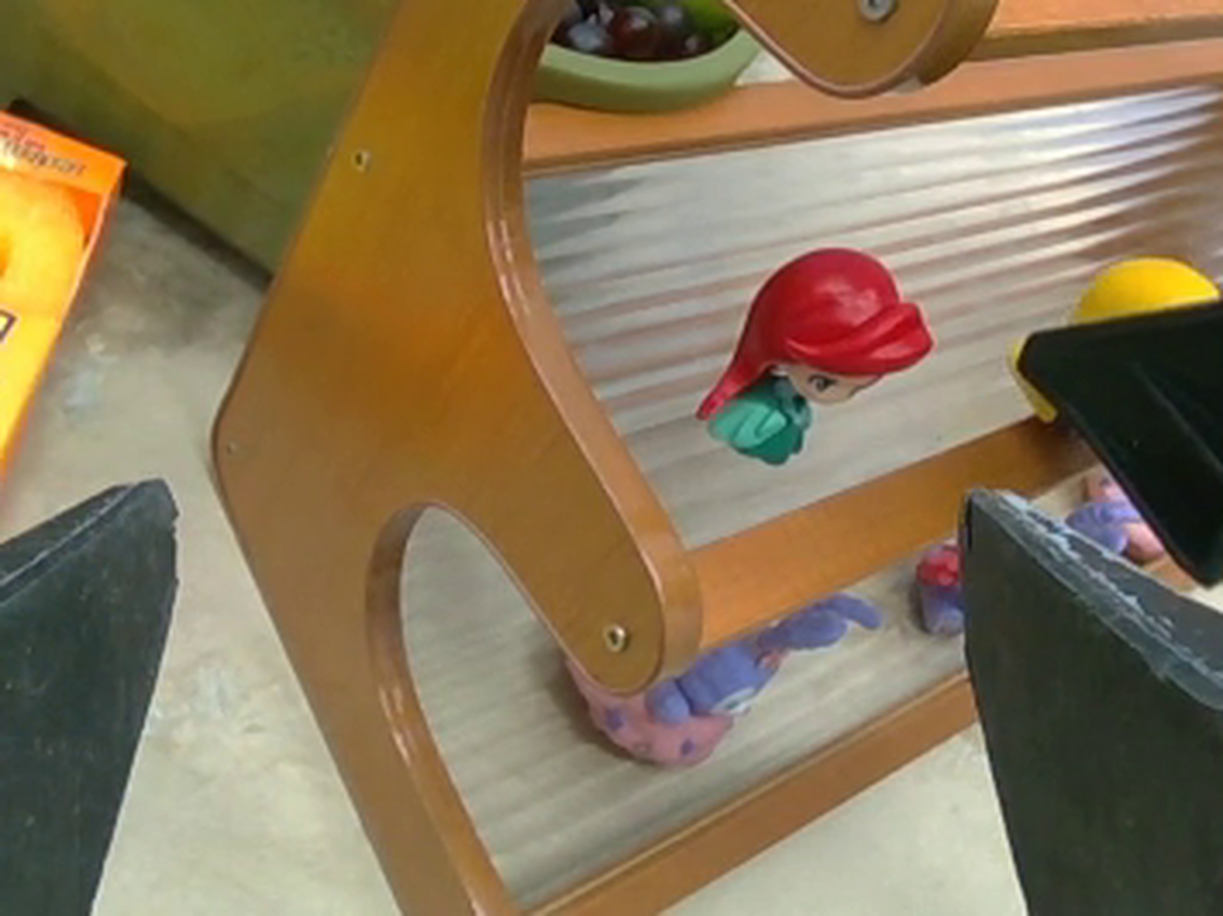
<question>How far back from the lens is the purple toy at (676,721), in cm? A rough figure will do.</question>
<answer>Around 40 centimeters.</answer>
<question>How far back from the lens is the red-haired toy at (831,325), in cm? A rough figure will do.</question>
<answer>Around 28 centimeters.</answer>
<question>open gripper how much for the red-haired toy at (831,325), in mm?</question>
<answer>Probably around 28 millimeters.</answer>
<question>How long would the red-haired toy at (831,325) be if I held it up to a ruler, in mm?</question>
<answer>Best guess, 54 millimeters.</answer>
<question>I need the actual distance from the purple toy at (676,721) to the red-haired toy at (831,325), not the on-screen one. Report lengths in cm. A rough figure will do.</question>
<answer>Approximately 17 centimeters.</answer>
